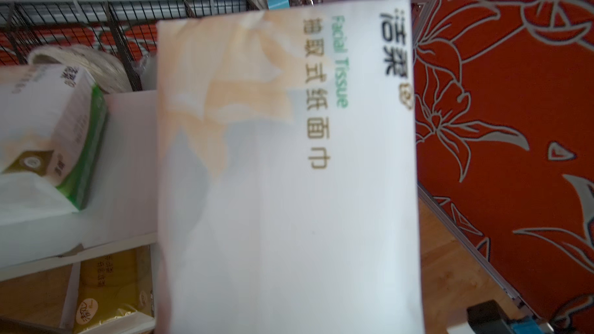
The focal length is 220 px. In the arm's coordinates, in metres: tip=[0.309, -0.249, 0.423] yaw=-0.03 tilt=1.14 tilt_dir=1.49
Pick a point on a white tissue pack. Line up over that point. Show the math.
White tissue pack: pixel (35, 108)
Spot straight below the gripper: (283, 314)
Offset right in the picture ≈ -0.189 m
Offset up in the picture ≈ 0.129 m
Picture right, in the arm's axes = (cos(yaw), sin(yaw)) = (cos(-0.03), sin(-0.03)) = (1.000, -0.030)
Picture up, in the arm's axes = (-sin(yaw), cos(yaw)) = (0.030, 1.000)
Move = offset right × picture right + offset up × picture up = -0.189 × (1.000, -0.030) + 0.129 × (0.030, 1.000) = (-0.185, 0.135) m
New position = tip + move = (0.309, -0.249) + (-0.185, 0.135) = (0.124, -0.114) m
Distance to move = √((-0.185)² + 0.135²) = 0.229 m
Lined up before moving (within 0.02 m)? 0.229 ≥ 0.02, so no
